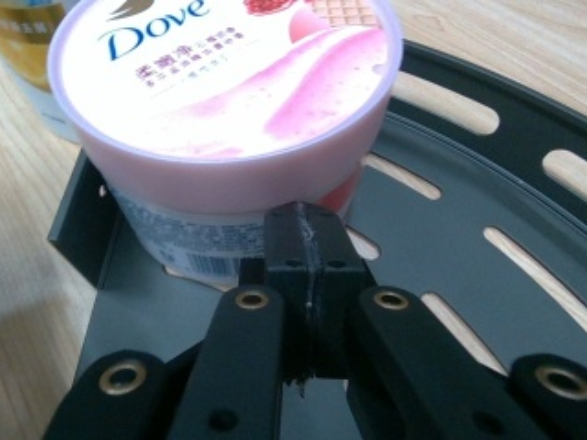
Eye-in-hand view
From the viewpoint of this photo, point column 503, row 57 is 0.224 meters away.
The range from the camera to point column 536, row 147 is 0.159 meters.
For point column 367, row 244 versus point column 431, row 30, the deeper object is point column 431, row 30.
